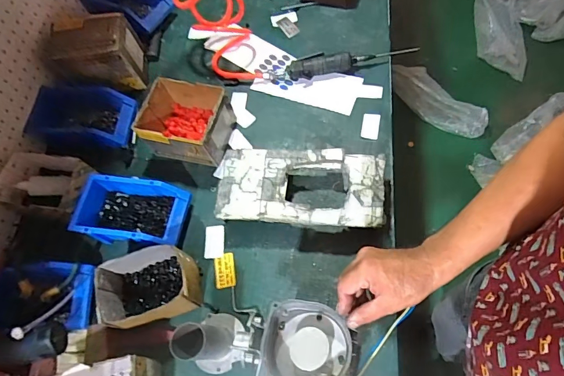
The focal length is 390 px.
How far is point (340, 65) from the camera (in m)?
0.891
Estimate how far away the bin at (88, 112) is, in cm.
83.0
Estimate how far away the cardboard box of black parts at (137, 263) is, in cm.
68.5
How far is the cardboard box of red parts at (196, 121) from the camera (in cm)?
81.1
